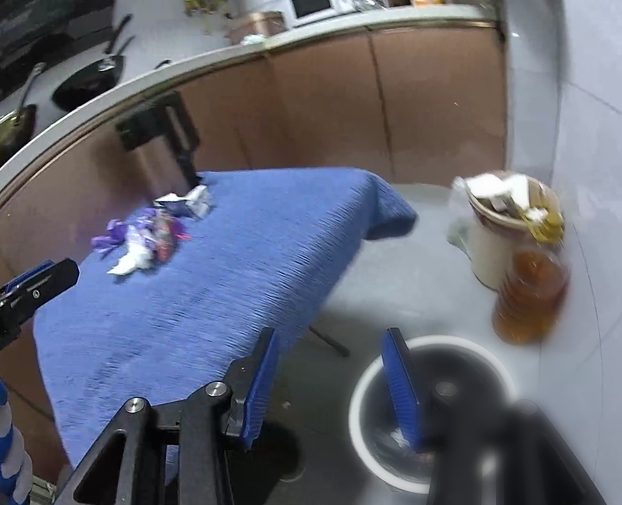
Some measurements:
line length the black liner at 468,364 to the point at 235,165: 95.1 centimetres
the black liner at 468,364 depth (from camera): 37.0 centimetres
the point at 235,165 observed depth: 98.3 centimetres
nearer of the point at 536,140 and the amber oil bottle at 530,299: The amber oil bottle at 530,299
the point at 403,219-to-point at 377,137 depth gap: 55.4 centimetres
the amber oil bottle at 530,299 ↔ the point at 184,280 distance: 64.5 centimetres
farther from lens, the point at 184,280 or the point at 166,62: The point at 166,62
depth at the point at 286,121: 115.8 centimetres
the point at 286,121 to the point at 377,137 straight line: 41.7 centimetres
